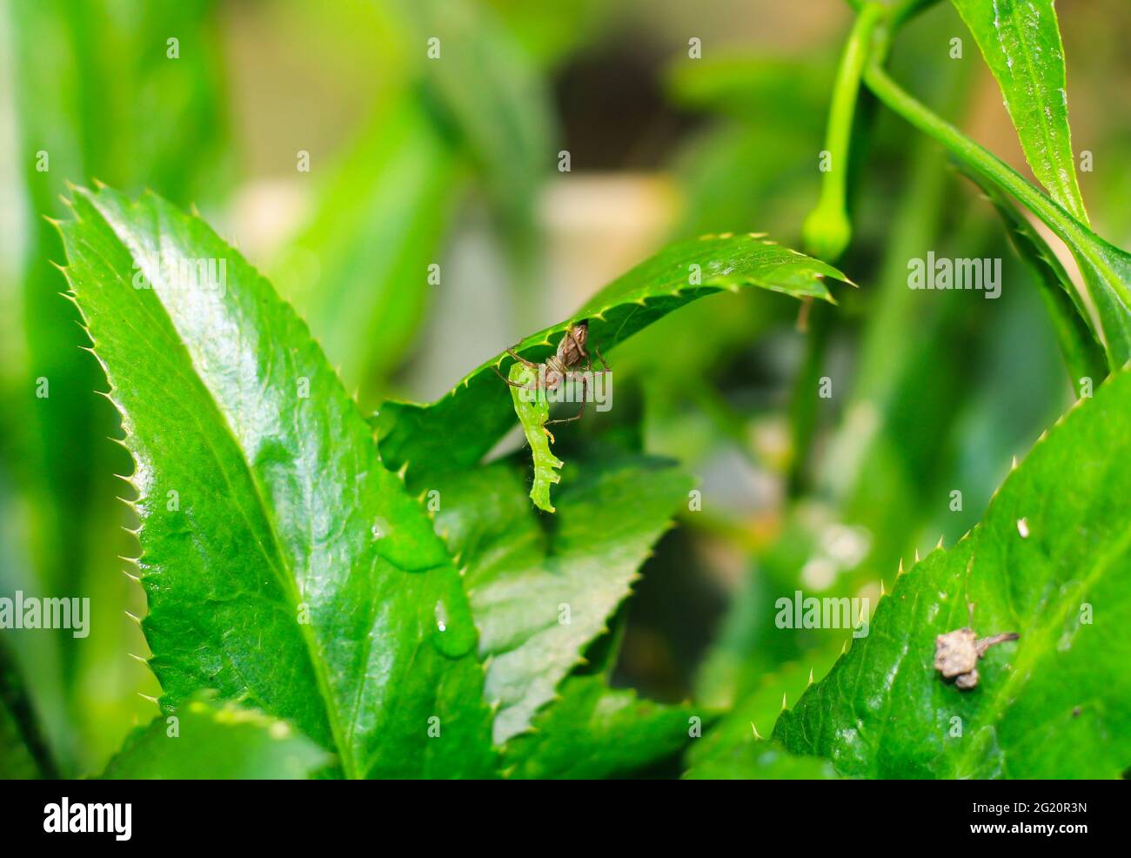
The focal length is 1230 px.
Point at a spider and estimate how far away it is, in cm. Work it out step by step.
Pixel: (561, 365)
Endpoints: (511, 386), (595, 345)
Apparent size = √((595 - 511)² + (386 - 345)²) = 93 px
True size ≈ 1.0 cm
Distance = focal length × true size / apparent size = 1230 × 1.0 / 93 = 13.2 cm
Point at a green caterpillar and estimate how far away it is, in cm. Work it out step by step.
Pixel: (535, 432)
Endpoints: (523, 364), (551, 512)
Apparent size = √((551 - 523)² + (512 - 364)²) = 151 px
True size ≈ 1.6 cm
Distance = focal length × true size / apparent size = 1230 × 1.6 / 151 = 13.0 cm
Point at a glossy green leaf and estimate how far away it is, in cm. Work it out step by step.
Pixel: (268, 505)
Endpoints: (97, 192), (418, 772)
Apparent size = √((418 - 97)² + (772 - 192)²) = 663 px
True size ≈ 7.1 cm
Distance = focal length × true size / apparent size = 1230 × 7.1 / 663 = 13.2 cm
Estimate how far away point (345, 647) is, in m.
0.131
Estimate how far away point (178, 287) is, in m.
0.133
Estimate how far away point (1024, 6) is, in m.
0.127
